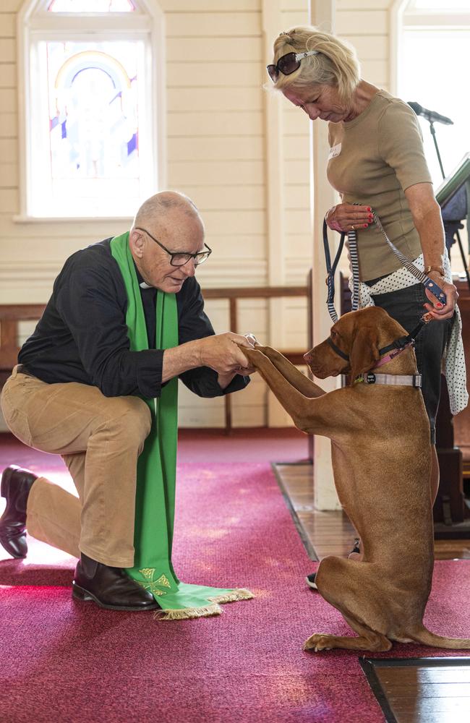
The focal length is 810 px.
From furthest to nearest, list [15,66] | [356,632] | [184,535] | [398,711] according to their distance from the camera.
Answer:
[15,66] > [184,535] > [356,632] > [398,711]

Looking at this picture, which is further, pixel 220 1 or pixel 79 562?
pixel 220 1

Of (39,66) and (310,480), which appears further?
(39,66)

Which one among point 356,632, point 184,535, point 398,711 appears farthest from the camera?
point 184,535

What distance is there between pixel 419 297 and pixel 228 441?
11.0 feet

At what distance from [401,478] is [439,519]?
1.28m

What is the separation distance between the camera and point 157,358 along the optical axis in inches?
90.7

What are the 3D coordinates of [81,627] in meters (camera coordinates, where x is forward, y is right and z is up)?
(2.21, -0.42, -0.72)

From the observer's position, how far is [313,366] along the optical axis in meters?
2.27

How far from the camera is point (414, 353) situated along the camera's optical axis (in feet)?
7.31

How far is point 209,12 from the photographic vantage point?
19.6 ft

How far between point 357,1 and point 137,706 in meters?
5.50

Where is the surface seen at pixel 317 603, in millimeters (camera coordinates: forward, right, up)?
(2391, 242, -713)

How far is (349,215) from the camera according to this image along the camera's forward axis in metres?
2.37

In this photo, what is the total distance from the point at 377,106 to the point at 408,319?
614mm

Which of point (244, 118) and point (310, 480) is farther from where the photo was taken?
point (244, 118)

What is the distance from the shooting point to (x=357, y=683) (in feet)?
6.03

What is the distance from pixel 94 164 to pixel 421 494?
188 inches

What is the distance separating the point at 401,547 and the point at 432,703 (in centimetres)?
39

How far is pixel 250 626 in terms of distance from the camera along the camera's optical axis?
2203mm

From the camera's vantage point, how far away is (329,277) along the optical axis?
2.62 m

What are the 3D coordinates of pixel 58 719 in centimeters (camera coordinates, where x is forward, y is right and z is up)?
(168, -37, -74)

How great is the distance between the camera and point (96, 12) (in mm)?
6023
